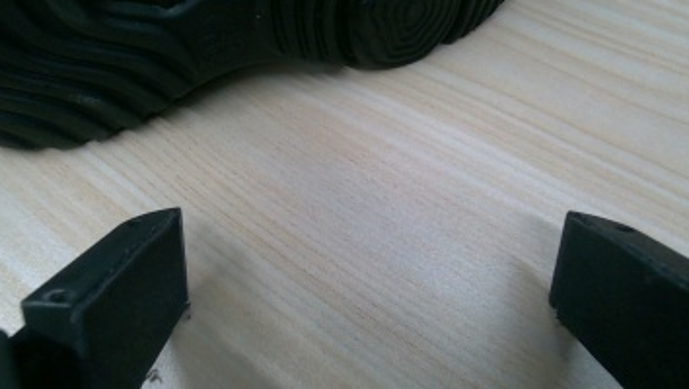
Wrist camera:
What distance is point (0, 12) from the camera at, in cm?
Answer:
8.2 cm
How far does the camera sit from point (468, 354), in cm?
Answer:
9.6 cm
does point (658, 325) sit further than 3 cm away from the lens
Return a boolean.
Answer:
true
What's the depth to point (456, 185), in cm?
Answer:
11.6 cm
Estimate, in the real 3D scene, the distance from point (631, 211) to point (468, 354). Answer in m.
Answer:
0.060 m
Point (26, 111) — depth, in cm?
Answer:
10.0 cm
